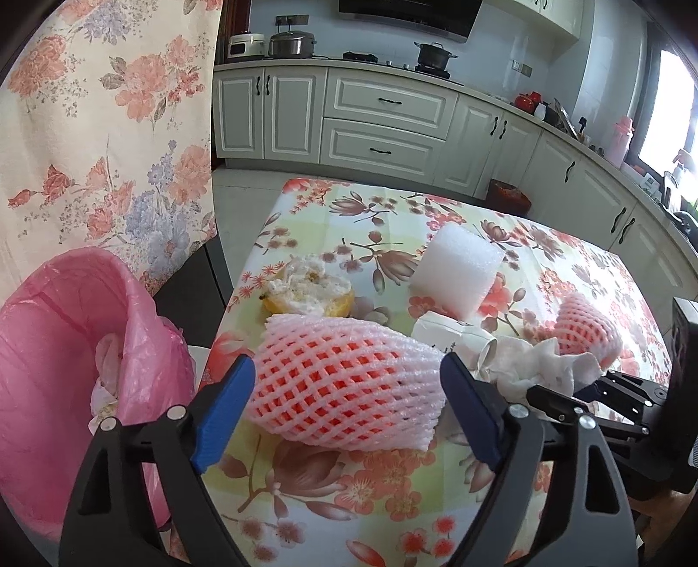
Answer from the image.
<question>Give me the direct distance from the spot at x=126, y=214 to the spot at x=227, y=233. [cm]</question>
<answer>97.9 cm.</answer>
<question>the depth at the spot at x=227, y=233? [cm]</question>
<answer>121.5 cm.</answer>
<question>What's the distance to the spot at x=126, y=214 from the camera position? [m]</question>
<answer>0.286 m.</answer>
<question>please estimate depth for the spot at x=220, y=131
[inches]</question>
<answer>56.9 in.</answer>
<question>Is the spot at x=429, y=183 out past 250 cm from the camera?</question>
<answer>No.</answer>
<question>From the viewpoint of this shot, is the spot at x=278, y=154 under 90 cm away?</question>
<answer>No.</answer>
